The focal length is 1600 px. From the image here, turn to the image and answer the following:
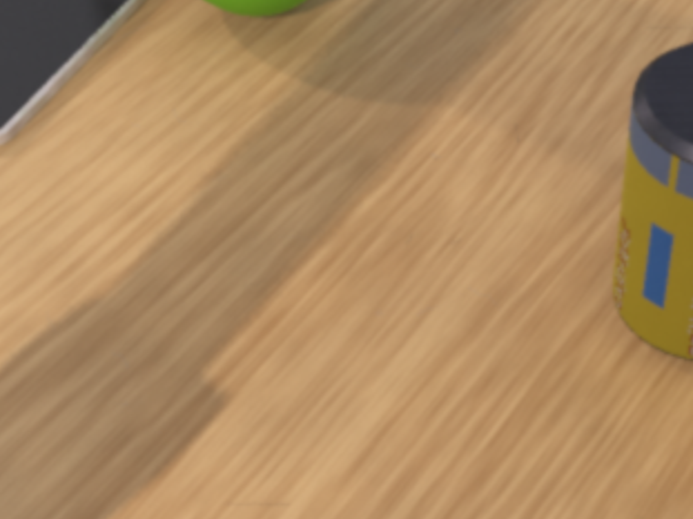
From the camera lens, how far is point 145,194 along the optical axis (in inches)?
27.68

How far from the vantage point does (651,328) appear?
61.8 centimetres

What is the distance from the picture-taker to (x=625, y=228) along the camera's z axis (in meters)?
0.606

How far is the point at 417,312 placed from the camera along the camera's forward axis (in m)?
0.648

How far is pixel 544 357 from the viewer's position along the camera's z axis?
62.8cm
